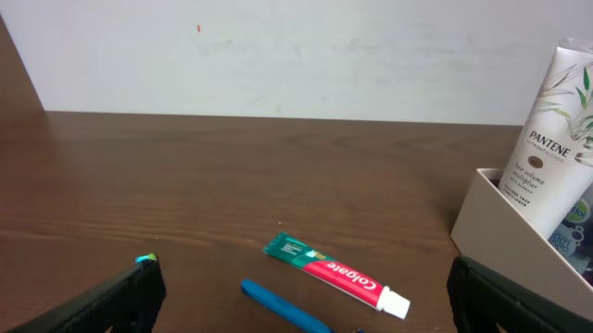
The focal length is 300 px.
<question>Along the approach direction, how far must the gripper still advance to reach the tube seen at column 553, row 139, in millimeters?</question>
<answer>139 millimeters</answer>
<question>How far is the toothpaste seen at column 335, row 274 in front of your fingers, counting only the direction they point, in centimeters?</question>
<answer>13.4 centimeters</answer>
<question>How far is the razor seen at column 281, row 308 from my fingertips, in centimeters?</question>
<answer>17.5 centimeters</answer>
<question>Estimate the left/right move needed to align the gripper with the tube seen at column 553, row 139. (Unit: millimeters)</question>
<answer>right: 191 millimeters</answer>
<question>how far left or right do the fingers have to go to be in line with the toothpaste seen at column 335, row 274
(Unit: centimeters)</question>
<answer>right: 3.4 centimeters</answer>
